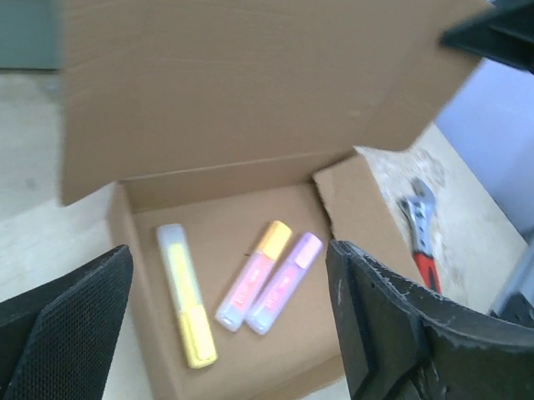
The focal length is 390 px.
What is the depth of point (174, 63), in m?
0.23
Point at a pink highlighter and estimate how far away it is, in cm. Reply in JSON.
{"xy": [280, 287], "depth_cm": 36.0}
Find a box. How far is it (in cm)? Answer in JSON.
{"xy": [254, 65], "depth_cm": 26.3}
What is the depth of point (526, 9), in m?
0.30
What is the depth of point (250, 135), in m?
0.32
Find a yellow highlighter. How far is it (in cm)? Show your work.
Position in the image: (176, 254)
Endpoints: (168, 224), (204, 366)
Size in the image = √((204 − 168)² + (366 − 224)²) = 146 px
True size ≈ 11.8 cm
Depth = focal length × true size / size in the image = 390 × 11.8 / 146 = 31.5 cm
